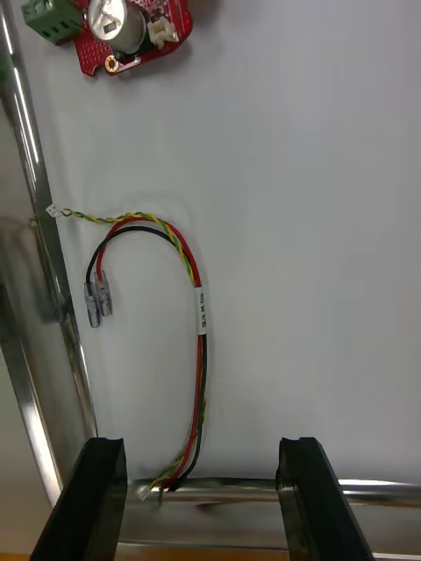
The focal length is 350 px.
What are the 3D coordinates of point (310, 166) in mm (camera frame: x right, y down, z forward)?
(45, -47, 143)

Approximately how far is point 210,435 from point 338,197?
0.136m

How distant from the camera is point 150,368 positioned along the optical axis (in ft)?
0.591

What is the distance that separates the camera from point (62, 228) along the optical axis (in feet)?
0.549

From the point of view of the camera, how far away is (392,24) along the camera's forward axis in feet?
0.415

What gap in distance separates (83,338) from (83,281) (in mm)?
31

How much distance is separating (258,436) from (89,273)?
0.398 ft

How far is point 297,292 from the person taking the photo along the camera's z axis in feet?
0.519

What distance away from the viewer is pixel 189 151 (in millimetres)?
149

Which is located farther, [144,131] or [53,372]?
[53,372]

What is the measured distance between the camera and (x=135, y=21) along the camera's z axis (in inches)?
4.84

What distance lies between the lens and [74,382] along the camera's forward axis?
18.2cm

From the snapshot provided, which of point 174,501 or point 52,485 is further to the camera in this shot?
point 174,501

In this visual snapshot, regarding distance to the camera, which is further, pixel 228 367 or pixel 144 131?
pixel 228 367

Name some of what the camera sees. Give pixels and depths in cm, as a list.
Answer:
- circuit board [132, 31]: 12.3 cm

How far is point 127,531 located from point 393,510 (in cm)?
13.6

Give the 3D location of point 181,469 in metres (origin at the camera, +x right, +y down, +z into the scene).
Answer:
(-0.012, 0.106, 0.192)

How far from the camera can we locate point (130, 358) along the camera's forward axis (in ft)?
0.592
